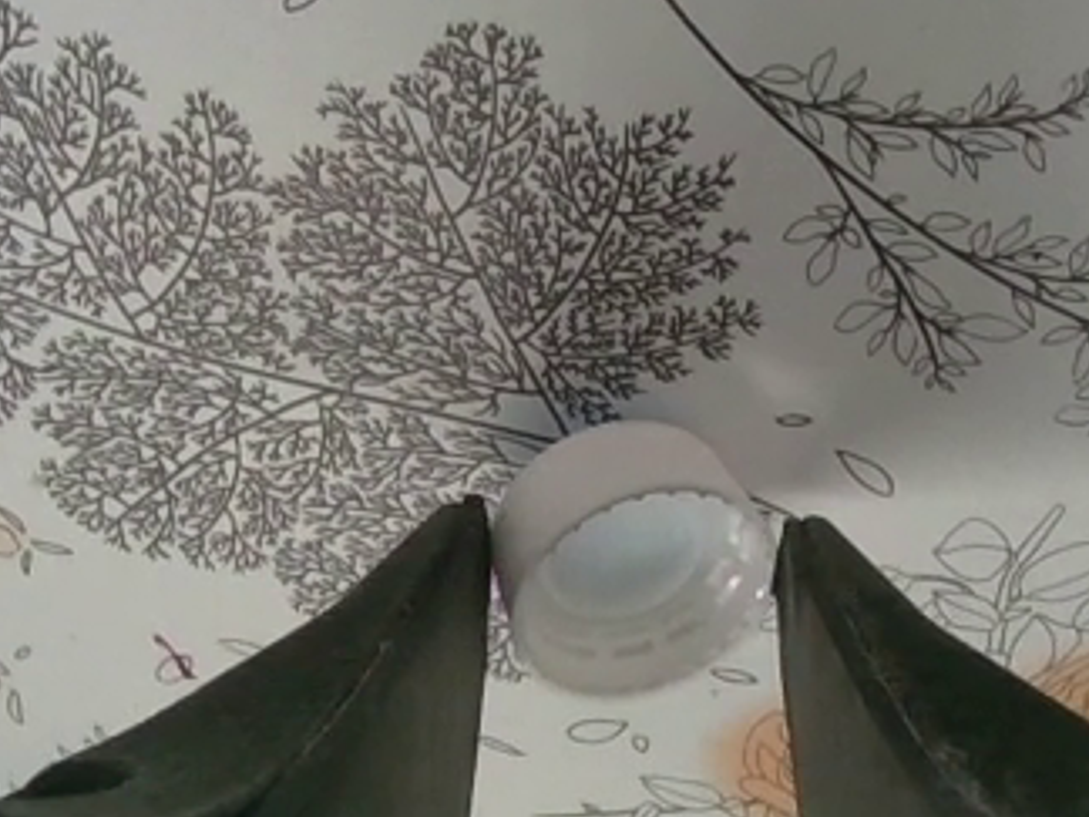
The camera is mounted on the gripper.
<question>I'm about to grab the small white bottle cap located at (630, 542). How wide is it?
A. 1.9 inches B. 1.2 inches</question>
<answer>B</answer>
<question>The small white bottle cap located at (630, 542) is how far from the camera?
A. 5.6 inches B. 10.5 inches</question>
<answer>A</answer>
